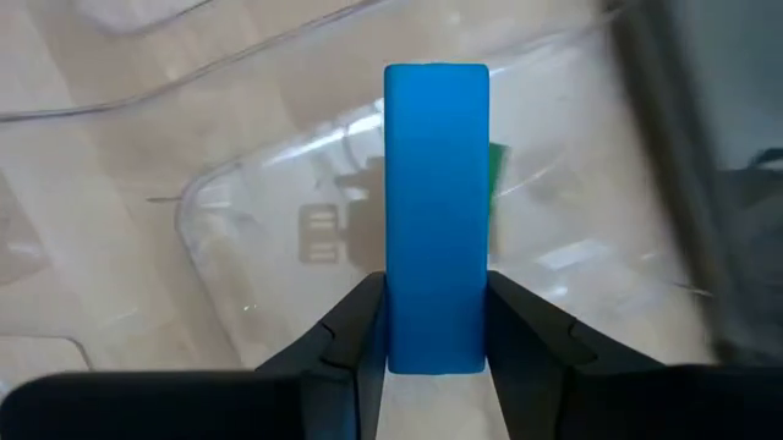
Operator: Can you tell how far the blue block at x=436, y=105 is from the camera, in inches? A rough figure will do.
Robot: ~4 in
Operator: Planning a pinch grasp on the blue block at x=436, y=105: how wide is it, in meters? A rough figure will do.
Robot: ~0.02 m
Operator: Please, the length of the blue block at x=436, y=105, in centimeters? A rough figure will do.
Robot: ~7 cm
